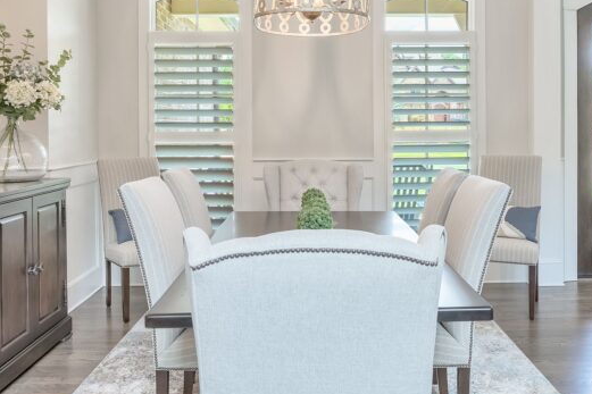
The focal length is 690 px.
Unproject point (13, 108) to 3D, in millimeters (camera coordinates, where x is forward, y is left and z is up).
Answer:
(3690, 1487, 472)

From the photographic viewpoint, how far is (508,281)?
539cm

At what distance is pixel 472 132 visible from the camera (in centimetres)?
532

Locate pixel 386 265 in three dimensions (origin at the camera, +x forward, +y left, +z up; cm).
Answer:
(159, -21, -15)

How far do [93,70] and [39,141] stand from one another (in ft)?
4.49

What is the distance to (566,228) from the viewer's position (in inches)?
211

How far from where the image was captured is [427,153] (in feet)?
17.5

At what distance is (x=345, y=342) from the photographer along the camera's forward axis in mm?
1678

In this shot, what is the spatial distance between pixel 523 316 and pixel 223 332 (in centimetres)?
324

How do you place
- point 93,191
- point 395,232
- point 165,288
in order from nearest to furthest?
point 165,288
point 395,232
point 93,191

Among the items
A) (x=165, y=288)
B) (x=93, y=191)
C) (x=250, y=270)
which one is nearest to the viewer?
(x=250, y=270)

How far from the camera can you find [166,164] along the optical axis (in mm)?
5386

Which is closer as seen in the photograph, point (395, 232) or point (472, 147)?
point (395, 232)

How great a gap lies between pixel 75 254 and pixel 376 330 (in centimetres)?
356

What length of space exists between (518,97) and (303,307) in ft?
13.6

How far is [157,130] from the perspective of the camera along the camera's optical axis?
536cm

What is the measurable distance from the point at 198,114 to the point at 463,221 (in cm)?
303

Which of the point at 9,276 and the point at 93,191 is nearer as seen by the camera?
the point at 9,276

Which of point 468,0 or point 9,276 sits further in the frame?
point 468,0

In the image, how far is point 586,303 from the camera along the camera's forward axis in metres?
4.73

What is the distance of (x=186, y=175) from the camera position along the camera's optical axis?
3.81 metres

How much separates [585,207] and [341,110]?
2068 millimetres

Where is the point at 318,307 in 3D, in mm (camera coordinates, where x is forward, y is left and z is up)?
(1639, -54, -252)
